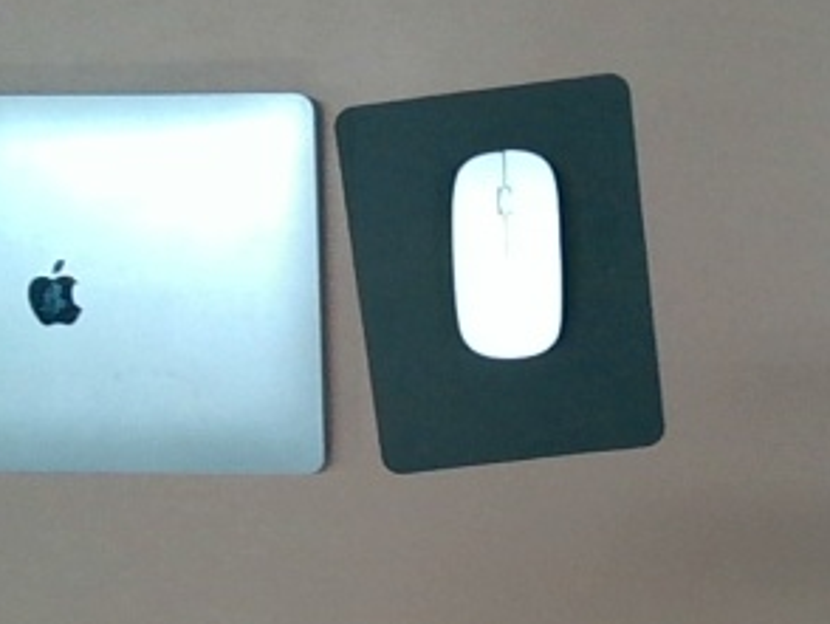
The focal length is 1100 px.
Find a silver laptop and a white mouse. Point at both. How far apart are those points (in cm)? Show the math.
Silver laptop: pixel (46, 280), depth ≈ 61.7 cm
White mouse: pixel (503, 199), depth ≈ 59.6 cm
Gap in the image plane ≈ 26.3 cm
Depth gap = 61.7 − 59.6 = 2.1 cm
Distance = √(gap in the image plane² + depth gap²) = √(26.3² + 2.1²) = 26.4 cm
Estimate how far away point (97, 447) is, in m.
0.634
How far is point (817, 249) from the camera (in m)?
0.614
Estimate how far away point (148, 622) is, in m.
0.657
